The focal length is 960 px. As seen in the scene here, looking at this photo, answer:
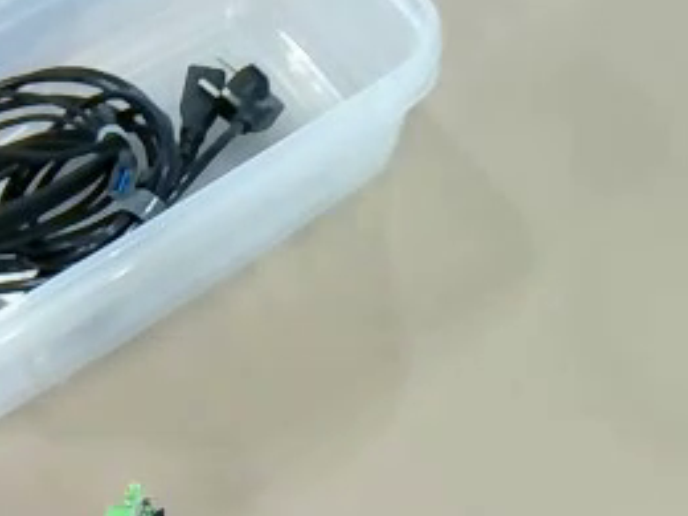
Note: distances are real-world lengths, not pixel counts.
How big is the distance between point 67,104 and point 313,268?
17.4cm

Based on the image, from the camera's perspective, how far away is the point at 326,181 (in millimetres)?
497

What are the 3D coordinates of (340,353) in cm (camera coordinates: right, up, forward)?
(-0.2, -5.0, 50.4)

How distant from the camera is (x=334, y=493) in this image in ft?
1.536

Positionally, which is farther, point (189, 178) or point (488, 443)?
point (189, 178)

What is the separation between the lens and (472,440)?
0.482 metres

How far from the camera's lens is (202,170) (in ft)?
1.762

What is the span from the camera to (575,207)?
1.798 feet

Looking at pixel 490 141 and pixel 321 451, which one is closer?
pixel 321 451

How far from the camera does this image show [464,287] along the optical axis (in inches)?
20.58

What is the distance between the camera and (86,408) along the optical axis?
0.486 m

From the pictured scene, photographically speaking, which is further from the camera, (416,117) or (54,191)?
(416,117)

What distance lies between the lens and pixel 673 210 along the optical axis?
21.57 inches

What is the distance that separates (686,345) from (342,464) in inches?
7.93

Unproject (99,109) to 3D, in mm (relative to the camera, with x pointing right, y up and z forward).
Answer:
(-140, 84, 533)

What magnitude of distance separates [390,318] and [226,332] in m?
0.088

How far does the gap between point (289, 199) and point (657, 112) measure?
0.255 meters

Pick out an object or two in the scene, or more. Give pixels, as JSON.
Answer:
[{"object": "clear bin", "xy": [392, 14]}]
